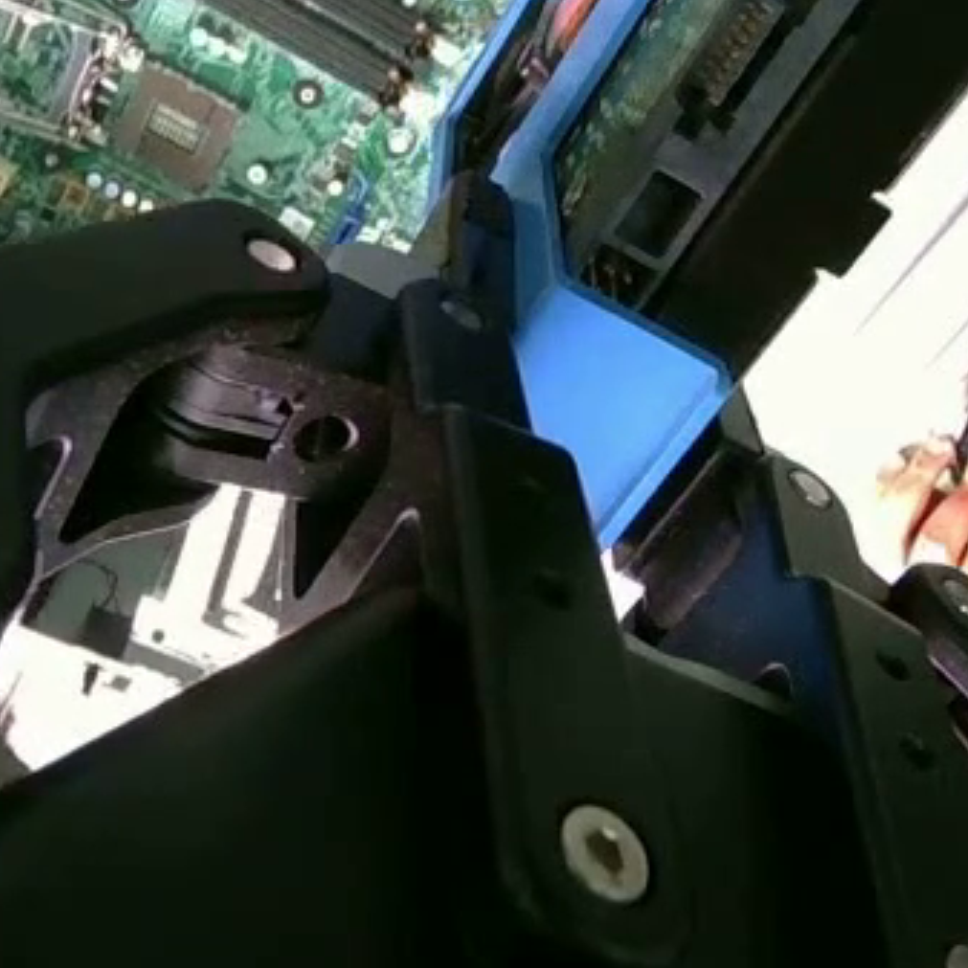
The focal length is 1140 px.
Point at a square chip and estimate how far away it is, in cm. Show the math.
Location: (179, 124)
Opposite edges: (129, 101), (225, 154)
Span in the image = √((225 - 129)² + (154 - 101)²) = 110 px
Real span ≈ 4.0 cm
Distance = focal length × real span / span in the image = 1140 × 4.0 / 110 = 41.5 cm
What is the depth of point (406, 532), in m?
0.096
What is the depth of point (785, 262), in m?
0.128
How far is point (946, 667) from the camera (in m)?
0.116
